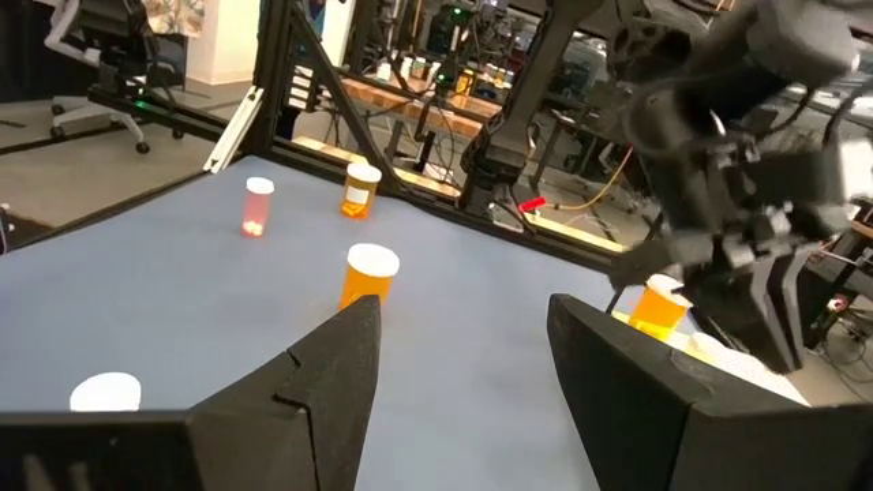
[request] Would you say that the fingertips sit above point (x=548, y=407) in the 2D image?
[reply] yes
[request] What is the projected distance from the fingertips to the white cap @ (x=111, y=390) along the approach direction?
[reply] 0.07m
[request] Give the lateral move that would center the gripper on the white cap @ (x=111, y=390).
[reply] 0.16m left
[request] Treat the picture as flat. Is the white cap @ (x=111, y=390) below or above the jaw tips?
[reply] below
